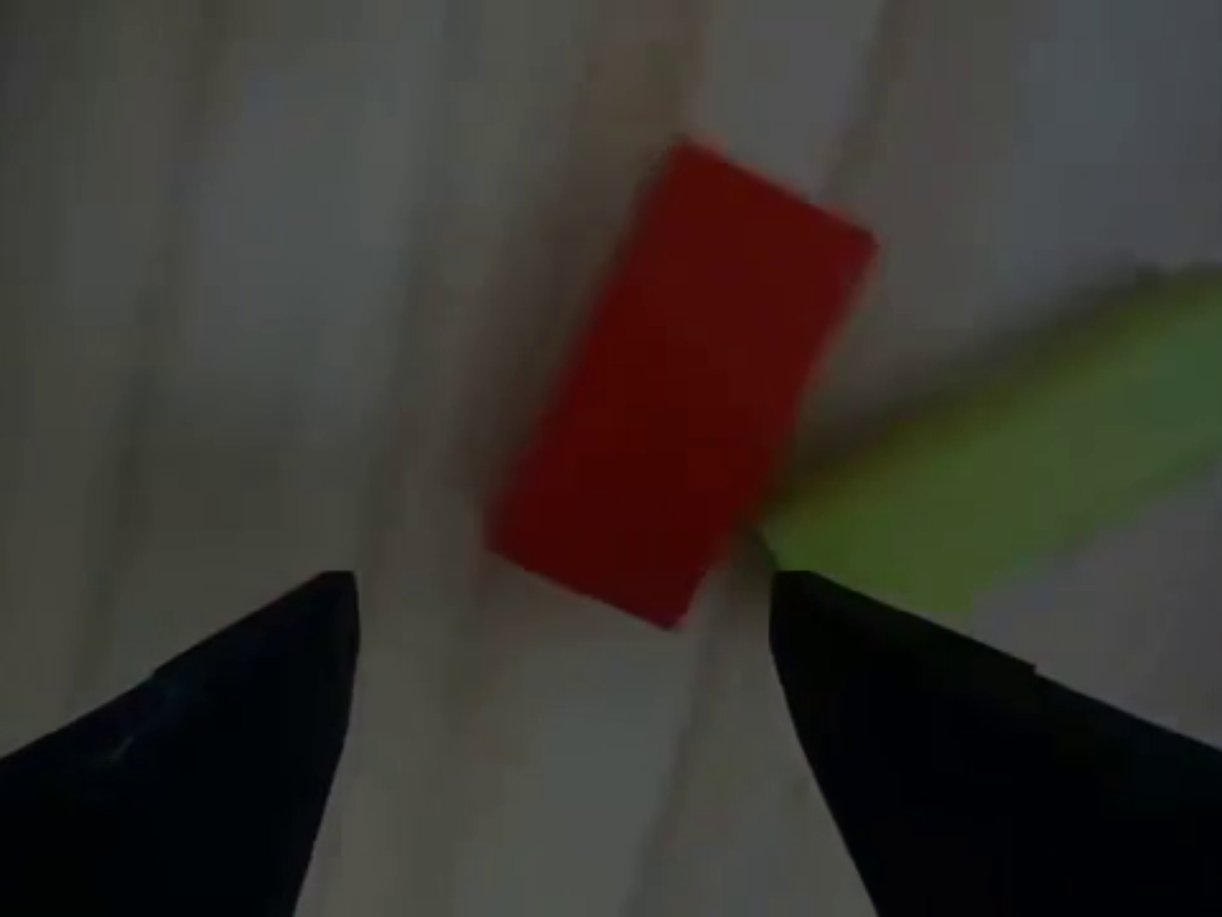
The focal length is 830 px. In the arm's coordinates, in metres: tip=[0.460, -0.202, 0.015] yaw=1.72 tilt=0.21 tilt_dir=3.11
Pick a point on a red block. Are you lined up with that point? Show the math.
Red block: pixel (686, 380)
Where the gripper would land: (570, 600)
Offset right in the image: about 0.014 m
Offset up in the image: about 0.029 m
Image right, in the arm's axes = (cos(yaw), sin(yaw)) = (cos(1.72), sin(1.72)) = (-0.149, 0.989)
Image up, in the arm's axes = (-sin(yaw), cos(yaw)) = (-0.989, -0.149)
Move = offset right * image right + offset up * image up = 0.014 * (-0.149, 0.989) + 0.029 * (-0.989, -0.149) = (-0.031, 0.010) m
Goal = tip + move = (0.460, -0.202) + (-0.031, 0.010) = (0.429, -0.192) m
Distance to move = sqrt((-0.031)^2 + 0.010^2) = 0.033 m
Lined up (within 0.02 m)? 0.033 >= 0.02, so no
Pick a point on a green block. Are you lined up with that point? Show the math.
Green block: pixel (1019, 459)
Where the gripper would land: (570, 600)
Offset right in the image: about 0.061 m
Offset up in the image: about 0.018 m
Image right, in the arm's axes = (cos(yaw), sin(yaw)) = (cos(1.72), sin(1.72)) = (-0.149, 0.989)
Image up, in the arm's axes = (-sin(yaw), cos(yaw)) = (-0.989, -0.149)
Move = offset right * image right + offset up * image up = 0.061 * (-0.149, 0.989) + 0.018 * (-0.989, -0.149) = (-0.027, 0.058) m
Goal = tip + move = (0.460, -0.202) + (-0.027, 0.058) = (0.433, -0.144) m
Distance to move = sqrt((-0.027)^2 + 0.058^2) = 0.064 m
Lined up (within 0.02 m)? 0.064 >= 0.02, so no
